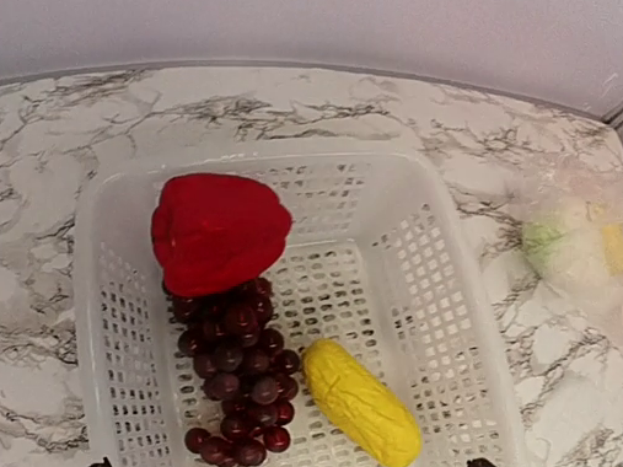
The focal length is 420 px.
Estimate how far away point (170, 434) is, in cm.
28.8
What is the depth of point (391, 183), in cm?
32.0
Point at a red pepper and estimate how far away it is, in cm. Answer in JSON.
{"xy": [221, 226], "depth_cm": 24.1}
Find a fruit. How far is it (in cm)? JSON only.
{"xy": [197, 435], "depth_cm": 28.0}
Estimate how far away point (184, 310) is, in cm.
29.0
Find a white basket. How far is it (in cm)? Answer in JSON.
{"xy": [377, 275], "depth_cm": 36.0}
